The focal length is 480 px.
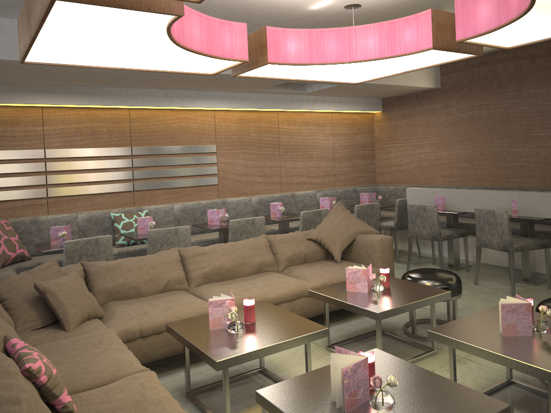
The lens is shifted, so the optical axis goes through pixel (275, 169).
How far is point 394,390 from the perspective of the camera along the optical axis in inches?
71.7

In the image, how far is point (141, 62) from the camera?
272cm

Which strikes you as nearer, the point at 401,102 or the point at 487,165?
the point at 487,165

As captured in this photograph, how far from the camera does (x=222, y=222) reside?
4.94m

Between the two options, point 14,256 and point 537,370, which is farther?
point 14,256

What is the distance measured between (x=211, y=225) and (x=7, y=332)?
296cm

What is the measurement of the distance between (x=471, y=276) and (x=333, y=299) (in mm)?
2549

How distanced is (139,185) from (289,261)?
2.33m

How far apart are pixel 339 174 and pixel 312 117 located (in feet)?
3.16

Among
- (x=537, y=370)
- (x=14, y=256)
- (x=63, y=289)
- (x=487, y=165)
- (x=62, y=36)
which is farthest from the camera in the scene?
(x=487, y=165)

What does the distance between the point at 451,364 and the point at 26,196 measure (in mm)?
4276

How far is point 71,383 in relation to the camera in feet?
6.76

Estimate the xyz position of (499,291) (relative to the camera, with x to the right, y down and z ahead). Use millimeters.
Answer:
(2067, 1129, 4397)

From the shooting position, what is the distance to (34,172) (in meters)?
4.91

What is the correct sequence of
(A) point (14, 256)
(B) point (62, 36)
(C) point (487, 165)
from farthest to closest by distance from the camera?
(C) point (487, 165) > (A) point (14, 256) > (B) point (62, 36)

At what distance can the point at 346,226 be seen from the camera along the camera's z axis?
414cm

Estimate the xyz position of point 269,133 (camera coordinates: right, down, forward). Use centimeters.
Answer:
(-8, -49, 648)

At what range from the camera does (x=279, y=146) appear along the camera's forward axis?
657cm

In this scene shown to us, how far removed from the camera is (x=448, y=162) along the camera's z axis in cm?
643

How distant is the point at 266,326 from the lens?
259 cm

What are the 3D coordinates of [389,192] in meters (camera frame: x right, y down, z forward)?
(1.71, 0.35, 7.11)

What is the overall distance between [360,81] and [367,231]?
51.1 inches

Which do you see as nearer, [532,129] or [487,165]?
[532,129]
